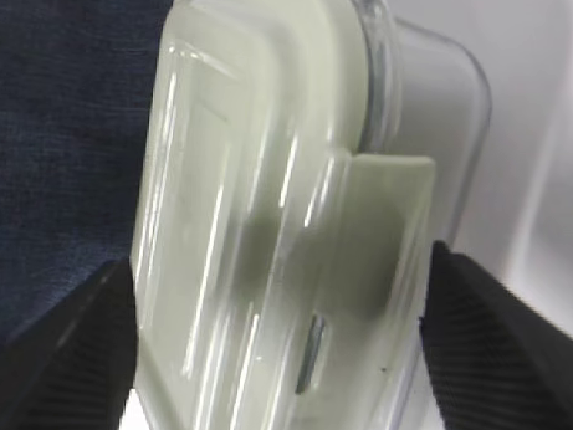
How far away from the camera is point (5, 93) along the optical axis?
8.19 inches

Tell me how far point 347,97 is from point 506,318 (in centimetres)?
4.8

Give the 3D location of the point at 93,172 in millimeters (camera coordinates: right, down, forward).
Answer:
(-73, -16, 230)

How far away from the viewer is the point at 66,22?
223 millimetres

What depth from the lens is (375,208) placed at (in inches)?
4.87

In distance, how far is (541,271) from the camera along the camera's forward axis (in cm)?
14.0

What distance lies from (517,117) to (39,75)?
0.162 meters

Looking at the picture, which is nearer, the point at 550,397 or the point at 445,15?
the point at 550,397

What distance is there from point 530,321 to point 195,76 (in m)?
0.106

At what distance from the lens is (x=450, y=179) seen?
152 millimetres

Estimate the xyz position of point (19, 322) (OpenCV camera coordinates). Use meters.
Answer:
(-0.107, 0.043, 0.251)

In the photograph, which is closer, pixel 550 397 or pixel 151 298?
pixel 550 397

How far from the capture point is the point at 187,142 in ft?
0.548

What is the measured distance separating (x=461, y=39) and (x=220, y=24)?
6.4 cm

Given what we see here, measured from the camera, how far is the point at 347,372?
0.450 ft

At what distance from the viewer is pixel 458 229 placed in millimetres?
162

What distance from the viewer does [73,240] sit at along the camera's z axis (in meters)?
0.237

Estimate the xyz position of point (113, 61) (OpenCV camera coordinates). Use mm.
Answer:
(-66, -59, 231)

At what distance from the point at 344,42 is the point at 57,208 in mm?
152

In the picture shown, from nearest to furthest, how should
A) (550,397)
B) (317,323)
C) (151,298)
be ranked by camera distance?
(550,397) < (317,323) < (151,298)

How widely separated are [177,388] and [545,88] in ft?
0.397

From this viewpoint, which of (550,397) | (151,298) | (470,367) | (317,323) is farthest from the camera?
(151,298)

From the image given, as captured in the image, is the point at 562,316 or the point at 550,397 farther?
the point at 562,316
